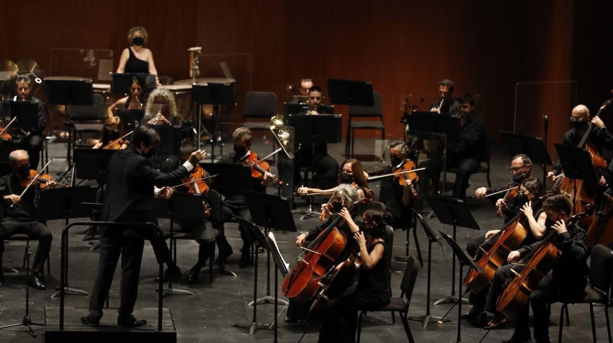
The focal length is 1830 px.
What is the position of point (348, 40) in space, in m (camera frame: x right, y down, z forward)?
(0.64, -1.99, 27.80)

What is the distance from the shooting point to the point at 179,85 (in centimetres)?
2416

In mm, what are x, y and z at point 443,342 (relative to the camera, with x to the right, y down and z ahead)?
(985, 1229, 13164)

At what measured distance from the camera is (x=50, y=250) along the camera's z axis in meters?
17.3

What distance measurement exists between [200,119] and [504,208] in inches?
350

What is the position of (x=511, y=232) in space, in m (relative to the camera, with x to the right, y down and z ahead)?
(1.50, 0.45, 13.37)

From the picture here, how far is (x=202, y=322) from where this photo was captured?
1389cm

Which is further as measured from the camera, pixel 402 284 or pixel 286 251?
pixel 286 251

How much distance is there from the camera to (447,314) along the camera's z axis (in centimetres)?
1433

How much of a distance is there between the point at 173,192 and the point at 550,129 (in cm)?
865

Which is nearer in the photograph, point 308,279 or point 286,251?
point 308,279

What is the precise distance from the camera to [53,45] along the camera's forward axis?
26.4 metres

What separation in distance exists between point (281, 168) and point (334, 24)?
354 inches

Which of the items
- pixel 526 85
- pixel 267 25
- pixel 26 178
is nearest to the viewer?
pixel 26 178

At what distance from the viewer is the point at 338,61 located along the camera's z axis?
27859 millimetres

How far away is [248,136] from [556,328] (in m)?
3.91

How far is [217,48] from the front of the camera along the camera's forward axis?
1072 inches

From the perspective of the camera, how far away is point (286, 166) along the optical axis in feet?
62.1

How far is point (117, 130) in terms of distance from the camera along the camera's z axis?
17.2 metres

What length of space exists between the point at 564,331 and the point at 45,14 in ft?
46.8

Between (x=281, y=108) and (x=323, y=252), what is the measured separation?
1496 centimetres

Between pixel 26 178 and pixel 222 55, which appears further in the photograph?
pixel 222 55

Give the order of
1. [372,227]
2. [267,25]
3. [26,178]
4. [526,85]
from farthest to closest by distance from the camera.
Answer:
[267,25] → [526,85] → [26,178] → [372,227]
